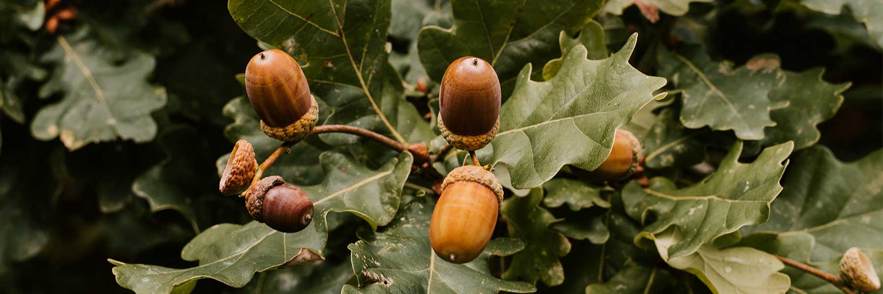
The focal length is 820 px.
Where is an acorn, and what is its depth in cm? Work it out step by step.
Pixel: (464, 213)
Edge pixels: (450, 261), (480, 167)
Size in the image = sqrt((480 - 450)^2 + (261 - 167)^2) = 99 px
True size ≈ 2.7 cm
Depth = focal length * true size / size in the image = 820 * 2.7 / 99 = 22.4 cm
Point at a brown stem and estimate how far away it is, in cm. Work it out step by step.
Pixel: (359, 133)
Edge pixels: (316, 126), (407, 147)
Size in the image = sqrt((407 - 316)^2 + (147 - 126)^2) = 93 px
True size ≈ 3.1 cm
Depth = focal length * true size / size in the image = 820 * 3.1 / 93 = 27.3 cm
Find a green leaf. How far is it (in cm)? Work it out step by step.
Pixel: (568, 115)
Edge pixels: (483, 161), (636, 70)
Size in the image = sqrt((636 - 483)^2 + (161 - 70)^2) = 178 px
True size ≈ 5.4 cm
Depth = focal length * true size / size in the image = 820 * 5.4 / 178 = 24.9 cm
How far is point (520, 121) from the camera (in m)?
0.264
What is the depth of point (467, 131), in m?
0.241
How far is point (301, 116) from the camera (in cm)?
24.4
